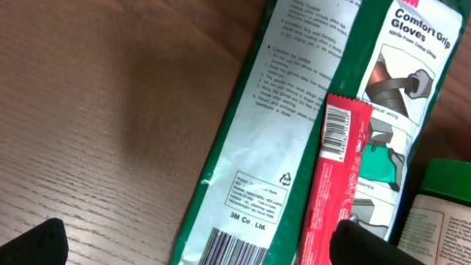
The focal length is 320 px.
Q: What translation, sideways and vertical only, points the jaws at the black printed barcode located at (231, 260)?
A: 0.9 inches right and 3.4 inches down in the end effector's frame.
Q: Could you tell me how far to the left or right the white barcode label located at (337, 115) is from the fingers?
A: 3.4 inches right, roughly.
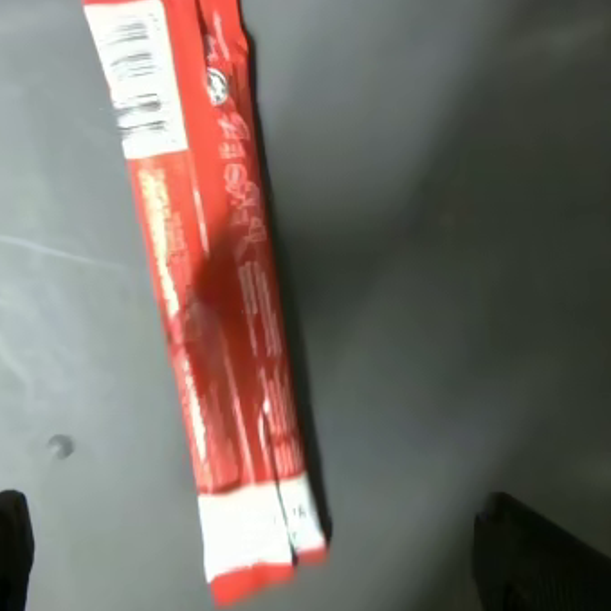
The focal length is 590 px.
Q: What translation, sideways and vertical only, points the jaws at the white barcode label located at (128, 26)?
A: 1.0 inches left and 2.9 inches up in the end effector's frame.
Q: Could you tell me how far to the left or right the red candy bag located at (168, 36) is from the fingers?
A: 0.7 inches left, roughly.
